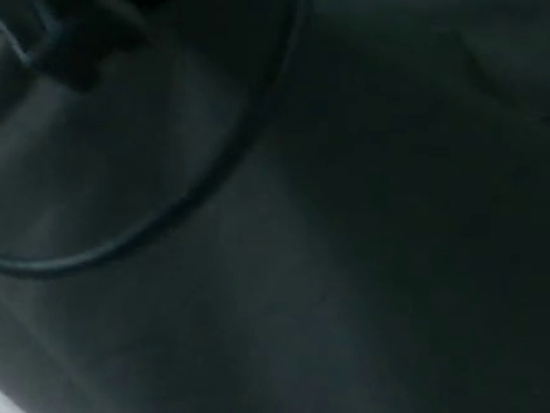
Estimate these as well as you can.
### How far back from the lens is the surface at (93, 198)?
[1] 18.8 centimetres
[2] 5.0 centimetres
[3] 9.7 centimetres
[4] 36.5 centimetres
4

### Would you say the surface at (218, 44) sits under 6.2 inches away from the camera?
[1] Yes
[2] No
2

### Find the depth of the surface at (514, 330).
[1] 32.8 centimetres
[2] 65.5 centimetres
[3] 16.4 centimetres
1

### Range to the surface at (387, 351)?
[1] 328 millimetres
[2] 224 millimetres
1

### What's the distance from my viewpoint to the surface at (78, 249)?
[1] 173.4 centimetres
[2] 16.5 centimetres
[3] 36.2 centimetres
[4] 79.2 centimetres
3

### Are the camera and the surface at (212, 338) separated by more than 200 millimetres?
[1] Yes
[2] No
1

